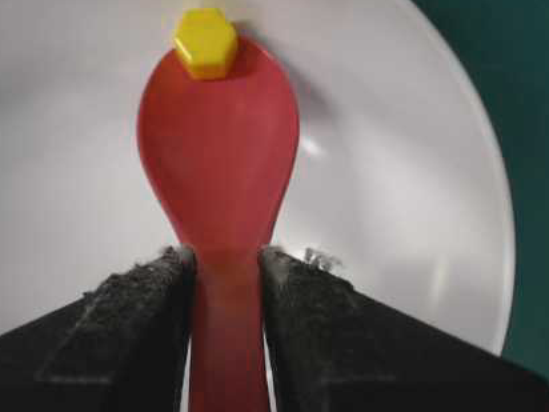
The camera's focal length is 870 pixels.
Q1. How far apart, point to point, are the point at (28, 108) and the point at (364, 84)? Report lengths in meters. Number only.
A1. 0.089

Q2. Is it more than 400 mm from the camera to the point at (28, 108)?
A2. no

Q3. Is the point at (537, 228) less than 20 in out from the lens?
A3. yes

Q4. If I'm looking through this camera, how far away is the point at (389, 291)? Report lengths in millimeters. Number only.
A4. 229

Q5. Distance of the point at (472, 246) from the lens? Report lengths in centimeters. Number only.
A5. 20.7

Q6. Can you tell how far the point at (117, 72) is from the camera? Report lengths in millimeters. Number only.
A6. 234

